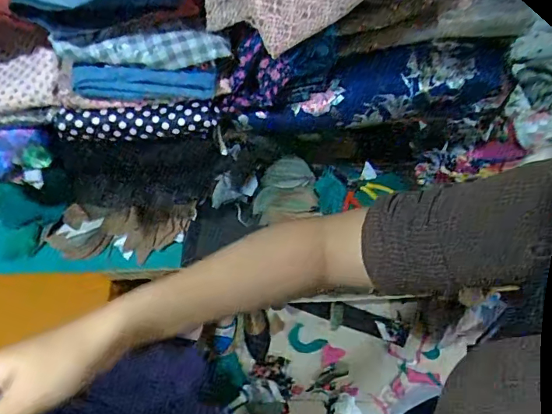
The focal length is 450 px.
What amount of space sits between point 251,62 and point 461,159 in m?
0.53

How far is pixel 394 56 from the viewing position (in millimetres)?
675

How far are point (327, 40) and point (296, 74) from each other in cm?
6.6

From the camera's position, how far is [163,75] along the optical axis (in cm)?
60.9

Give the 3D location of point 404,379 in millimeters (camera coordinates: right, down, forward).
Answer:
(363, 487, 1268)

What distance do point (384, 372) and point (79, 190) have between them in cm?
95.0

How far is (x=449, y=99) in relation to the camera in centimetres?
67.0

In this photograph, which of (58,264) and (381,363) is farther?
(381,363)

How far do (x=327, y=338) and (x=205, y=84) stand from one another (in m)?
0.94

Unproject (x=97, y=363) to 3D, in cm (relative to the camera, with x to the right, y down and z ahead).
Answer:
(-12.5, 11.0, 31.5)

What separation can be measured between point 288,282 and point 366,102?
39.0 cm

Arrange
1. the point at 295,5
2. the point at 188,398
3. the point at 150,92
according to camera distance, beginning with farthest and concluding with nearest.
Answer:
the point at 188,398
the point at 150,92
the point at 295,5

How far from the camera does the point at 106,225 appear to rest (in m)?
0.94

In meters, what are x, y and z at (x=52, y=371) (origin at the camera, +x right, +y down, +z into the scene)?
(-0.149, 0.110, 0.300)

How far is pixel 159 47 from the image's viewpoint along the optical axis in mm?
586

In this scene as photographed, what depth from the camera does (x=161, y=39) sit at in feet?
1.91

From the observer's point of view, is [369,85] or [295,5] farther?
[369,85]

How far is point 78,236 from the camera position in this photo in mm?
925

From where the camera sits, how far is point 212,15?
0.58 meters

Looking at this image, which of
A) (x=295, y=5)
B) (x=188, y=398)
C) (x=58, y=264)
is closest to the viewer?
(x=295, y=5)

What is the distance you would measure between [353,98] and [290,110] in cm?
9.9

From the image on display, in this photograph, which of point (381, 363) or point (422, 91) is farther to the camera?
point (381, 363)

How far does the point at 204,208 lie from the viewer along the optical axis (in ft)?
3.08
